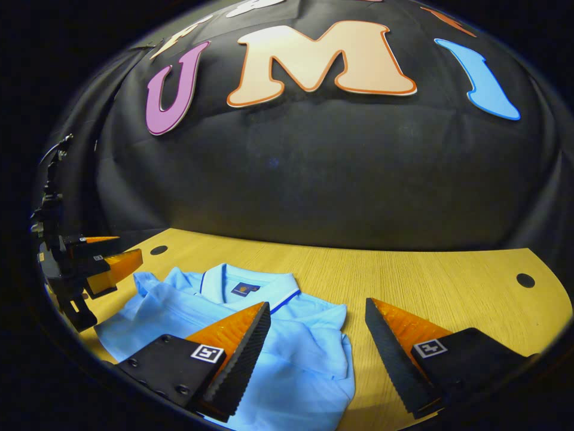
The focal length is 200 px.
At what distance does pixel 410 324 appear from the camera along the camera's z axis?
80 mm

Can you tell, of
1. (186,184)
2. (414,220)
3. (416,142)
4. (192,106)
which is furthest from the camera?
(186,184)

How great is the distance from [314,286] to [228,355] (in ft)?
0.750

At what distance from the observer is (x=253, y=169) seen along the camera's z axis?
370 mm

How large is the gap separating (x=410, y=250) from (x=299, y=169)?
0.294m

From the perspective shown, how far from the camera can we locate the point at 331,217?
0.360 meters

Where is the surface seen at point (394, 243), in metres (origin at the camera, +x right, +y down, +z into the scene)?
(0.215, 0.064, 0.338)

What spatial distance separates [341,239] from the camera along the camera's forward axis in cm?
37.4

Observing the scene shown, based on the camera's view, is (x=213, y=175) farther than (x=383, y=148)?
Yes

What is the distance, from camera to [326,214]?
36.1 centimetres

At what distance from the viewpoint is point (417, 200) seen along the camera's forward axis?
11.35 inches

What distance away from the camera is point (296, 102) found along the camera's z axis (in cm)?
29.4

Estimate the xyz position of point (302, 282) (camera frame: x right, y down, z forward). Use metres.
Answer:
(0.022, 0.123, 0.291)

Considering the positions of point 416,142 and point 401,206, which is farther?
point 401,206

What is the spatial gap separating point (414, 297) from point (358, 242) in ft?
0.582

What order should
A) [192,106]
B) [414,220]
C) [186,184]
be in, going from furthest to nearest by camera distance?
[186,184] > [192,106] > [414,220]

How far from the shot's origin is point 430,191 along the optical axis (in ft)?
0.893

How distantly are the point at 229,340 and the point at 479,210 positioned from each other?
1.508 ft

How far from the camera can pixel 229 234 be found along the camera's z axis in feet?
1.544

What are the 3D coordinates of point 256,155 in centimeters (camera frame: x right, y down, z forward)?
(-6.2, -13.3, 35.6)

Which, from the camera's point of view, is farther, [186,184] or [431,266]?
[186,184]

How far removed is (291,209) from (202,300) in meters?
0.252

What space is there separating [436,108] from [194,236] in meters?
0.672
